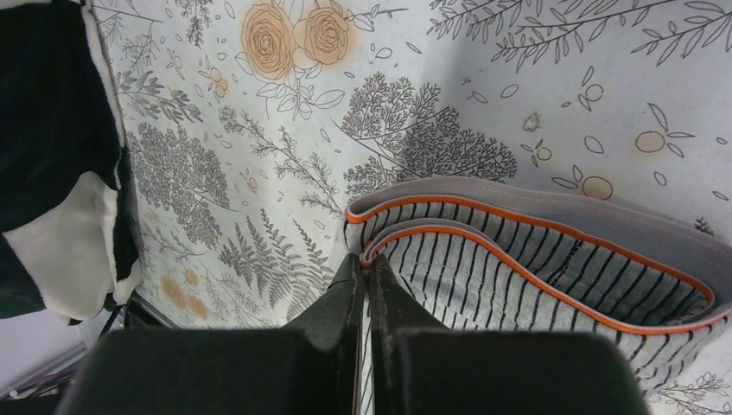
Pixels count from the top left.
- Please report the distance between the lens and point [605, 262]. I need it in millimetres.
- 152 millimetres
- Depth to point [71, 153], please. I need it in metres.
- 0.305 metres
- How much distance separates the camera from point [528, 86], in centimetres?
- 14.7 centimetres
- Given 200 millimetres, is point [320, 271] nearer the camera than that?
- no
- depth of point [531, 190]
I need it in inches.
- 6.3 inches
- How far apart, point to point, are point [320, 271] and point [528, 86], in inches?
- 6.7 inches
